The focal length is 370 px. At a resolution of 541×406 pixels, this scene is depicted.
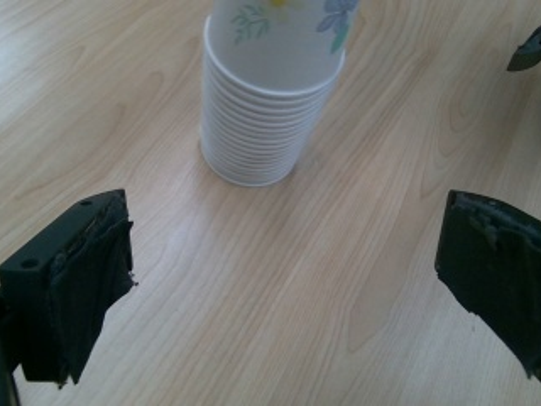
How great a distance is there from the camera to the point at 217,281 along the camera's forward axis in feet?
0.74

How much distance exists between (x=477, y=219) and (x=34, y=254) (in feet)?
0.30

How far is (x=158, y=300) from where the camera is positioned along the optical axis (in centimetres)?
21.4

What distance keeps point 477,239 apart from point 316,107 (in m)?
0.13

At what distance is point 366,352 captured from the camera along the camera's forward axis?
22.5 cm

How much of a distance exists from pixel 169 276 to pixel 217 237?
39 millimetres

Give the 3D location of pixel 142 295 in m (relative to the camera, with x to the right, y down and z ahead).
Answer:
(-0.076, 0.055, 0.214)

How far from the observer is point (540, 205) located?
0.980 ft

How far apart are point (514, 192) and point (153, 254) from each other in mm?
278

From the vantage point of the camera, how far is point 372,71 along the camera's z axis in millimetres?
328

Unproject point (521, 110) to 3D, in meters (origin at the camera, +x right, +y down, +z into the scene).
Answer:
(0.223, -0.082, 0.341)

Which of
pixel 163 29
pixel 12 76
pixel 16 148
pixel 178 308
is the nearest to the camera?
pixel 178 308

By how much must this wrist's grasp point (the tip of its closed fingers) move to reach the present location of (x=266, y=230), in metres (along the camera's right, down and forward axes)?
(-0.005, 0.011, 0.132)

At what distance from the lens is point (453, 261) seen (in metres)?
0.09

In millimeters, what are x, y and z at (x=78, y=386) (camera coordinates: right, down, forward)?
(-102, 98, 188)

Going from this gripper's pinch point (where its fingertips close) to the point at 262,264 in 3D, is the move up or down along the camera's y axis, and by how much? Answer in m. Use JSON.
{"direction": "down", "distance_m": 0.032}

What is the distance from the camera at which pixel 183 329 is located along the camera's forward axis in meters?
0.21

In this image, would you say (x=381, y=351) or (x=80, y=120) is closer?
(x=381, y=351)

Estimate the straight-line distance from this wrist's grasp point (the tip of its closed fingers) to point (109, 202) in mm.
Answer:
50

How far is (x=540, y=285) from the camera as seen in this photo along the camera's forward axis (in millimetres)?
69

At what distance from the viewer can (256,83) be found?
0.17m

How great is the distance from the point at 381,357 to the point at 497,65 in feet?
0.99

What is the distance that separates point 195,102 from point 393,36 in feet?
0.67

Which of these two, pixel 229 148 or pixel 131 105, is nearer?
pixel 229 148

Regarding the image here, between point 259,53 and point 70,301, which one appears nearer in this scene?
point 70,301

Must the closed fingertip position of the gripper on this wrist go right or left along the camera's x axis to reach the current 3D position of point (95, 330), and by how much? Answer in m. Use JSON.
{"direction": "left", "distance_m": 0.040}

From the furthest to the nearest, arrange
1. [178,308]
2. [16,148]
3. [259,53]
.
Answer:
[16,148]
[178,308]
[259,53]
